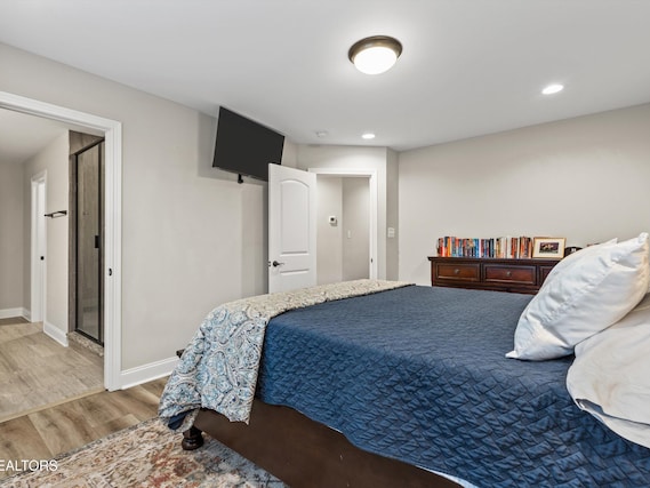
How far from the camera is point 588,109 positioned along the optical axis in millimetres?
3307

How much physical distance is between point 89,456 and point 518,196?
4251 mm

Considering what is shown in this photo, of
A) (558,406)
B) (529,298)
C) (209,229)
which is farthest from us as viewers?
(209,229)

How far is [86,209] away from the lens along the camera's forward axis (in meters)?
3.82

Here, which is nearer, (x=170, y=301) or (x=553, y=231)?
(x=170, y=301)

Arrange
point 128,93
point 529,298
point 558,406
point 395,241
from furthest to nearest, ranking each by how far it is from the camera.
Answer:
point 395,241
point 128,93
point 529,298
point 558,406

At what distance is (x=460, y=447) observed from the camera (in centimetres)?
99

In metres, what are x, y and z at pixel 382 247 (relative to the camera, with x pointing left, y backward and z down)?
(-0.72, -4.44, 0.04)

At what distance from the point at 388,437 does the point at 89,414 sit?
2.13m

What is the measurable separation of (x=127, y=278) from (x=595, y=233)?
14.0 feet

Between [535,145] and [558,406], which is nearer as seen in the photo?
[558,406]

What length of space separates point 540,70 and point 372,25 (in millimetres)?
1375

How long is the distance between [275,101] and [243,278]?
5.82 ft

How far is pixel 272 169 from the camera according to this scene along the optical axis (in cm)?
374

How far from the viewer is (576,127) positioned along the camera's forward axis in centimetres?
352

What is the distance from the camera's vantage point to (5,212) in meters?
5.20

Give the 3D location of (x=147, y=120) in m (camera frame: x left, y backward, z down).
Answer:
(1.46, -2.87, -1.01)

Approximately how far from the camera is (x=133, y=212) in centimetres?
276

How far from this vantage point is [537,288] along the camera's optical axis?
3406 millimetres

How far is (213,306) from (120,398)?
1.07m

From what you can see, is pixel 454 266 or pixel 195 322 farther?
pixel 454 266

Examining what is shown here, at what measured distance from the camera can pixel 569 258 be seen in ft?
4.32

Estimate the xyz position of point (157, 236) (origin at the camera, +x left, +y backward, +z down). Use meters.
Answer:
(1.41, -2.92, -0.07)
